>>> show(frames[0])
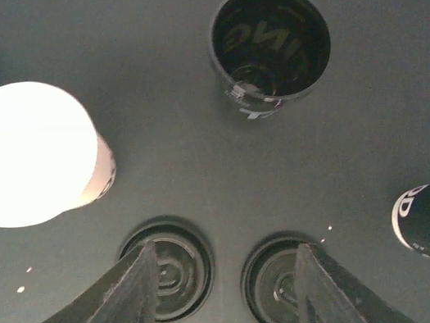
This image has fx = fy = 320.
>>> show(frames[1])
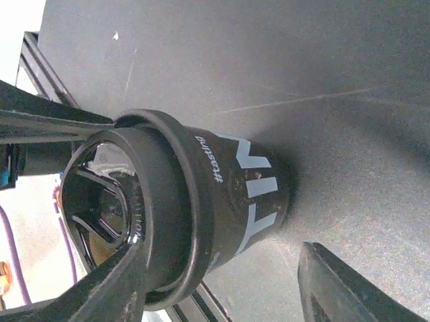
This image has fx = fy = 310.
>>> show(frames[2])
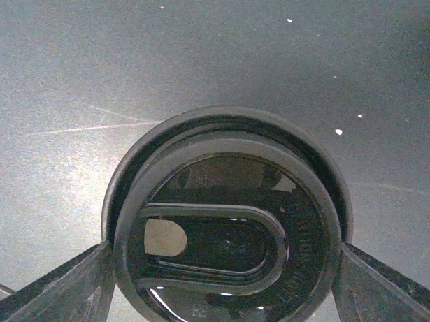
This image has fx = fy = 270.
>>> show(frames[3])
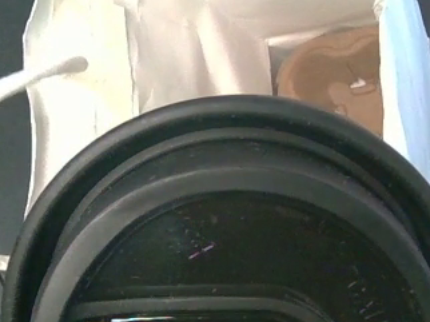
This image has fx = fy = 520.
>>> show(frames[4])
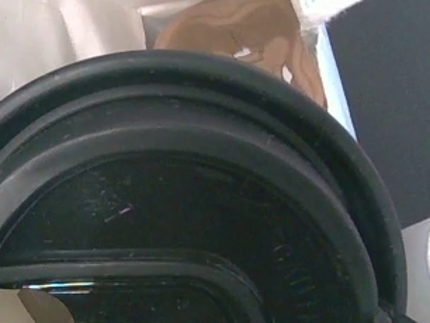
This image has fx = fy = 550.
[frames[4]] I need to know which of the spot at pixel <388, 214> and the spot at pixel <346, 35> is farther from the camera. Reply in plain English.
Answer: Depth comparison of the spot at pixel <388, 214> and the spot at pixel <346, 35>: the farther is the spot at pixel <346, 35>.
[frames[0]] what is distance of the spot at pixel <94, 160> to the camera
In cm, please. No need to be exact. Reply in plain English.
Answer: The spot at pixel <94, 160> has a depth from the camera of 20 centimeters.
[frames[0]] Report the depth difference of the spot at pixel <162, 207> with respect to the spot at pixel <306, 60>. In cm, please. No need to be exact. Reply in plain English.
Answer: The camera's distance to the spot at pixel <162, 207> is greater than its distance to the spot at pixel <306, 60> by 5 centimeters.
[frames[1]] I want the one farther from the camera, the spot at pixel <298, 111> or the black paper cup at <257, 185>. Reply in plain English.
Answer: When the spot at pixel <298, 111> and the black paper cup at <257, 185> are compared by camera distance, the farther is the spot at pixel <298, 111>.
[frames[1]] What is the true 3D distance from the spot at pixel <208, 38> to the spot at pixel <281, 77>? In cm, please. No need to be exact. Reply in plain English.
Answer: In the real scene, the spot at pixel <208, 38> and the spot at pixel <281, 77> are separated by 8 centimeters, point to point.
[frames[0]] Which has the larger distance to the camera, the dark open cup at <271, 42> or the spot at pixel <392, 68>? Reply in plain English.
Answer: Between the dark open cup at <271, 42> and the spot at pixel <392, 68>, the one lying at greater depth is the spot at pixel <392, 68>.
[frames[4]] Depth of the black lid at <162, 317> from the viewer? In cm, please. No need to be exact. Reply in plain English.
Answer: By my estimate, the black lid at <162, 317> is 9 centimeters from the camera.
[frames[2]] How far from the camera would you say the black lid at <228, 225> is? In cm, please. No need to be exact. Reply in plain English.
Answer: The depth of the black lid at <228, 225> is 9 centimeters.
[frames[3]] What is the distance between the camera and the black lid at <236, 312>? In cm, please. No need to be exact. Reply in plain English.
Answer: Relative to the camera, the black lid at <236, 312> sits at a depth of 9 centimeters.
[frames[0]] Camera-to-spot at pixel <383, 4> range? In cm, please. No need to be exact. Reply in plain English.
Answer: The z-distance from the camera to the spot at pixel <383, 4> is 35 centimeters.
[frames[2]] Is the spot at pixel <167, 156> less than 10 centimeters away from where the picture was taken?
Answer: Yes
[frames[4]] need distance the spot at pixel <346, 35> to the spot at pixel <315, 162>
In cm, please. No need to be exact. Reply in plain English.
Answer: The distance of the spot at pixel <346, 35> from the spot at pixel <315, 162> is about 46 centimeters.
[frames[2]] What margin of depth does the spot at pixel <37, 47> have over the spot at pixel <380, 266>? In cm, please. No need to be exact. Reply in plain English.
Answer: Taking the spot at pixel <380, 266> as the reference, the spot at pixel <37, 47> is farther away by 10 centimeters.
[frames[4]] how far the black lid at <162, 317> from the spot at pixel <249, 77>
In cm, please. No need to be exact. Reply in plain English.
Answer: The straight-line distance between the black lid at <162, 317> and the spot at pixel <249, 77> is 4 centimeters.
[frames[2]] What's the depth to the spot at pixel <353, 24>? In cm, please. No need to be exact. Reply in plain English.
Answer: The depth of the spot at pixel <353, 24> is 17 centimeters.
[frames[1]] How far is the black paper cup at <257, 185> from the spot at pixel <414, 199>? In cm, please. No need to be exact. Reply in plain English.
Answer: Between the black paper cup at <257, 185> and the spot at pixel <414, 199>, the distance is 7 centimeters.
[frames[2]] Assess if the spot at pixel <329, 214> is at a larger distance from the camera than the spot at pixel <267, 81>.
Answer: No
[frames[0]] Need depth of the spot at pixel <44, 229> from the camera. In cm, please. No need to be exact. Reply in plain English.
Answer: The image puts the spot at pixel <44, 229> at a depth of 29 centimeters.
